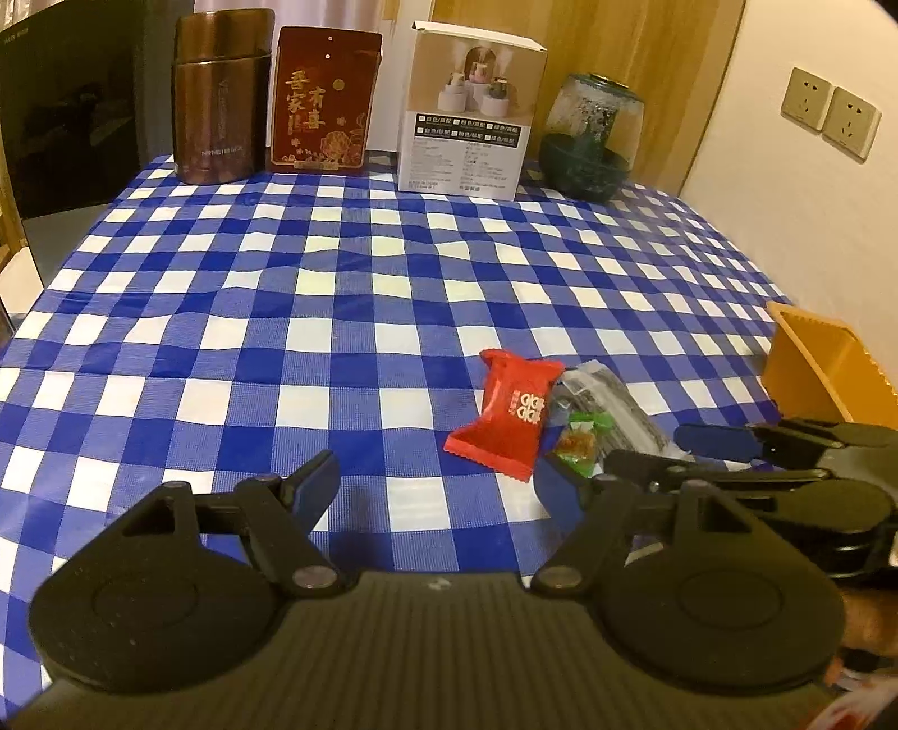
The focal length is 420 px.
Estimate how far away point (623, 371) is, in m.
0.280
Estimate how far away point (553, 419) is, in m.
0.234
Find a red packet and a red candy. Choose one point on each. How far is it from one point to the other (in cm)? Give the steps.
Red packet: at (325, 69), depth ≈ 34.9 cm
Red candy: at (503, 439), depth ≈ 20.7 cm
Difference in the image plane ≈ 36.8 cm
Depth difference = 34.9 - 20.7 = 14.2 cm
Total distance = √(difference in the image plane² + depth difference²) = √(36.8² + 14.2²) = 39.4 cm
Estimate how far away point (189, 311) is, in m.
0.246
